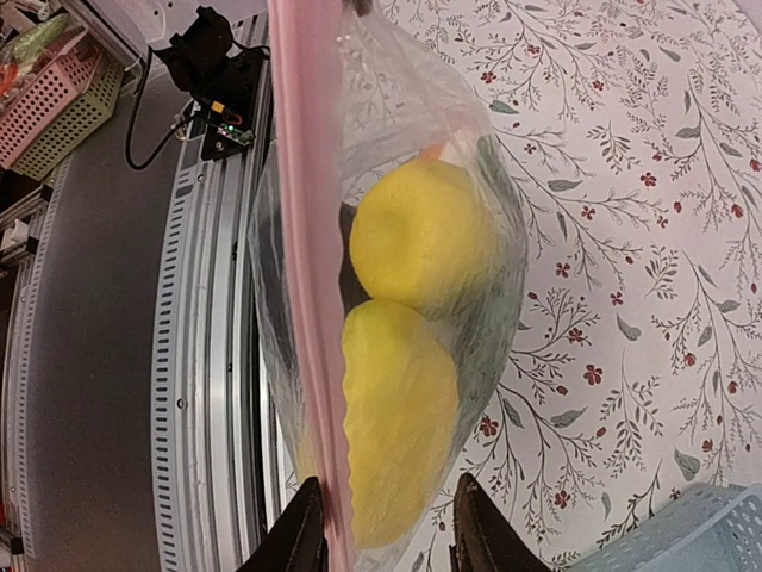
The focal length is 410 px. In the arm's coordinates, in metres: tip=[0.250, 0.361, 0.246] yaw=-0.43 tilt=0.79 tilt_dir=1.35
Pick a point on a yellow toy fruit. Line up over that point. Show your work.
Yellow toy fruit: at (422, 238)
Spot straight below the gripper: (421, 464)
Error right in the image: about 0.007 m
Error up in the image: about 0.090 m
Image right, in the arm's axes = (cos(yaw), sin(yaw)) = (cos(-0.43), sin(-0.43)) = (0.909, -0.417)
Image up, in the arm's axes = (-sin(yaw), cos(yaw)) = (0.417, 0.909)
Move = error right * image right + error up * image up = 0.007 * (0.909, -0.417) + 0.090 * (0.417, 0.909) = (0.044, 0.079) m
New position = tip + move = (0.250, 0.361) + (0.044, 0.079) = (0.294, 0.440) m
Length of the move = sqrt(0.044^2 + 0.079^2) = 0.090 m
Already lined up (within 0.02 m)? 0.090 >= 0.02, so no
